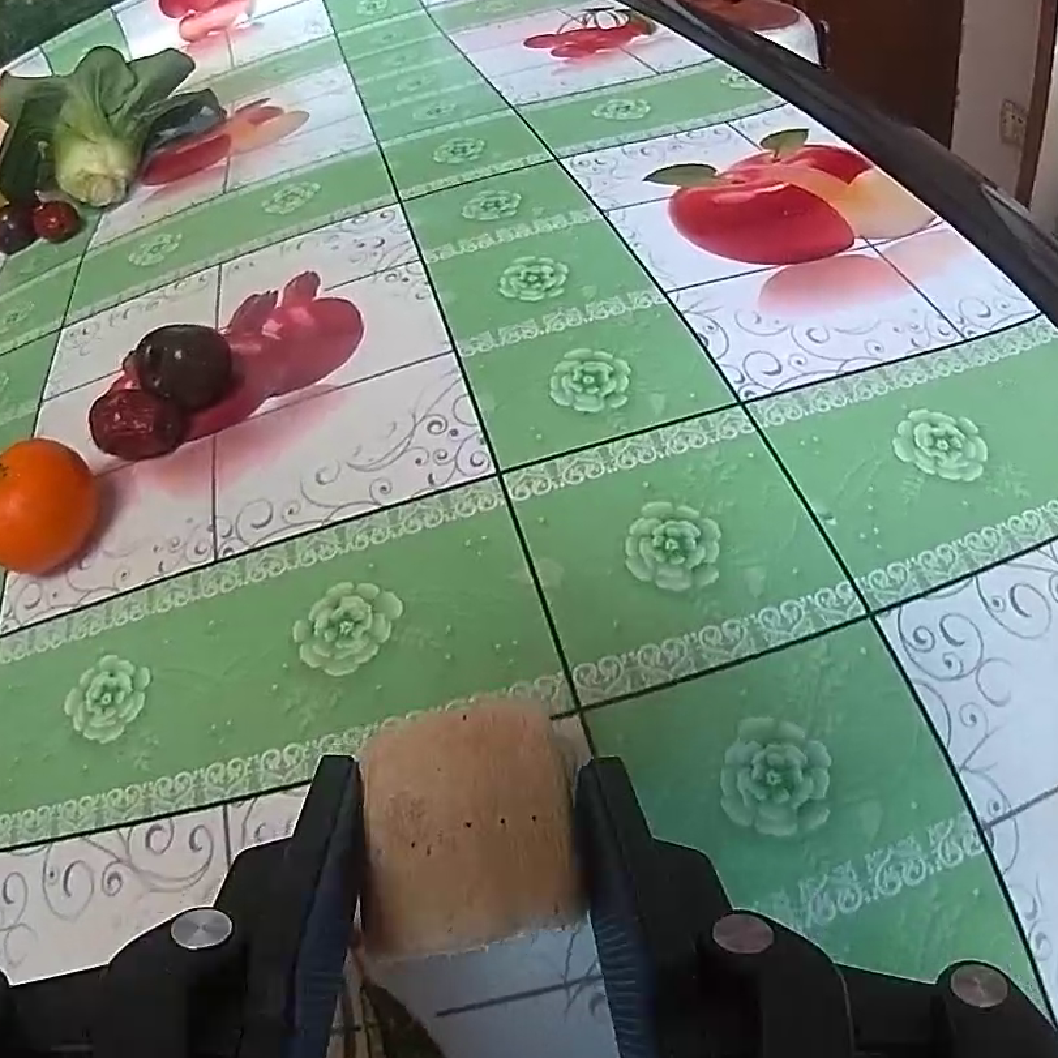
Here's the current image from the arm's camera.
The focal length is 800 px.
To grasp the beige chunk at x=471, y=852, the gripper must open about 2.7 cm.
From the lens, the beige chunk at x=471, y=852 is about 9.7 cm away.
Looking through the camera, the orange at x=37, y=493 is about 17.5 cm away.
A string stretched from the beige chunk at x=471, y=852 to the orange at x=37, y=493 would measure 14.1 cm.
